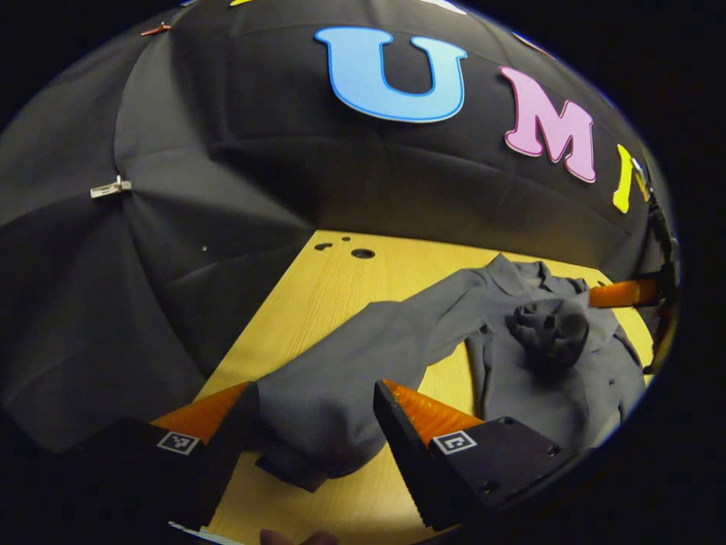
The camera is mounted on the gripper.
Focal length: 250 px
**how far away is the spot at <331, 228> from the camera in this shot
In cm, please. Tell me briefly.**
62.5cm or so.

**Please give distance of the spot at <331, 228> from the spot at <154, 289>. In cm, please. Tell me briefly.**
About 47.3cm apart.

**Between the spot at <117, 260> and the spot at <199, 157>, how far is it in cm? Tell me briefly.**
Close to 31.1cm.

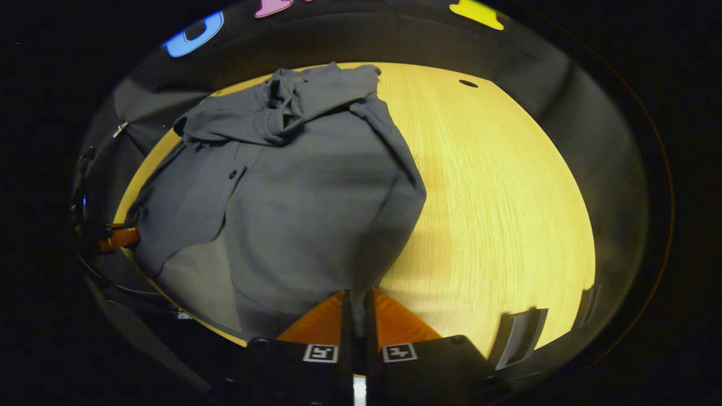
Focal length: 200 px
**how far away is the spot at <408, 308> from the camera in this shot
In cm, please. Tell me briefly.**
12.6cm or so.

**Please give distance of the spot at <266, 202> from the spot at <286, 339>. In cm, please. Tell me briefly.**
About 15.2cm apart.

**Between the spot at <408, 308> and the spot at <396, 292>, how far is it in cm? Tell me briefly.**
Close to 1.8cm.

